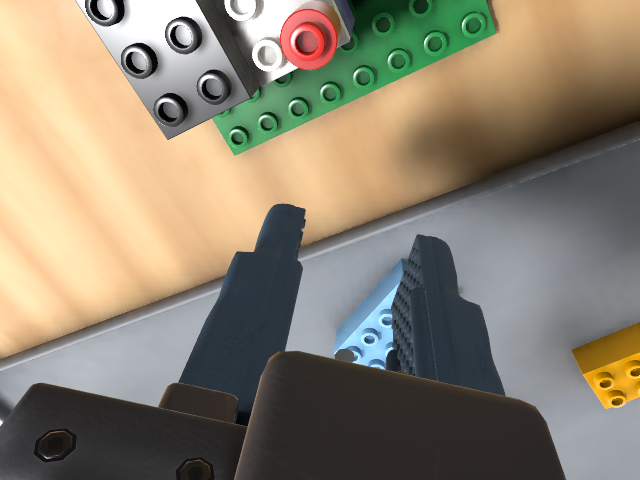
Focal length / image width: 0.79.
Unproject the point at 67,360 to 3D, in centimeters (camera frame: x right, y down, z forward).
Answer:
(-16.6, 7.9, 33.5)

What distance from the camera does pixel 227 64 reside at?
0.15 metres

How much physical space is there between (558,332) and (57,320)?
11.88 inches

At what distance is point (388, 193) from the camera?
25.6 centimetres

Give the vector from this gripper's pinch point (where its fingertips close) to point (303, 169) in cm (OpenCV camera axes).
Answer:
(-1.8, -4.1, 9.6)

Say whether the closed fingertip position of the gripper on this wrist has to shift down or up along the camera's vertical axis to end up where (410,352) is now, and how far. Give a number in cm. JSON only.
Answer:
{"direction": "down", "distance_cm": 2.2}

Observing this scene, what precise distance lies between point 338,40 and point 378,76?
0.276ft

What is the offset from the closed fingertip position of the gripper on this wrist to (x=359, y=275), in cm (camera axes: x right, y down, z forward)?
(1.2, 1.4, 12.1)

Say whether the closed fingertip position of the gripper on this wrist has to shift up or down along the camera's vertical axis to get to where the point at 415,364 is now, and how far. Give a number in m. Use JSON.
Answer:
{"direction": "down", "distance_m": 0.021}

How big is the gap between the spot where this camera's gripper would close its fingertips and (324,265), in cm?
12.0

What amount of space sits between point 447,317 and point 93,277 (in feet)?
0.81

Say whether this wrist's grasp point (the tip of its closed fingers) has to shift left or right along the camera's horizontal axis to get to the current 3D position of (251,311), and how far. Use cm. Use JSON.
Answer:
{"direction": "left", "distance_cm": 2.4}

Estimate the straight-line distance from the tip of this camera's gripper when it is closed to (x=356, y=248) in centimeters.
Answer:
11.3

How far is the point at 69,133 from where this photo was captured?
25.6cm

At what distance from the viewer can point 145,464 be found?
0.06 m

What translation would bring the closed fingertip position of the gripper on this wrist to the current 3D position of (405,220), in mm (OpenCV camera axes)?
(32, -15, 88)

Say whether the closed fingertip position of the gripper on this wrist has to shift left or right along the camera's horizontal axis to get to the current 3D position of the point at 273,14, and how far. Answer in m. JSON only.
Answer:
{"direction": "left", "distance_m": 0.023}

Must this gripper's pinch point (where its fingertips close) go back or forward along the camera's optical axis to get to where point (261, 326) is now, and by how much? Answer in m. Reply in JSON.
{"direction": "back", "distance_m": 0.054}

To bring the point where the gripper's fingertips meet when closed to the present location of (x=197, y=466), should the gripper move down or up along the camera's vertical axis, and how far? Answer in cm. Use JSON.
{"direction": "down", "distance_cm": 2.3}

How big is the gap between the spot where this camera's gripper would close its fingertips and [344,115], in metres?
0.10
